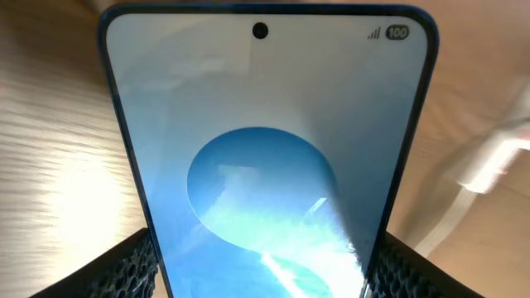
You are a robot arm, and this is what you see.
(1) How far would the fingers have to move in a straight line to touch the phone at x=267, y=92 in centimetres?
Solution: 5.6
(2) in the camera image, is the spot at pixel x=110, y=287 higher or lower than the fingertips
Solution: lower
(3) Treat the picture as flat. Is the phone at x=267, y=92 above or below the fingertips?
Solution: above
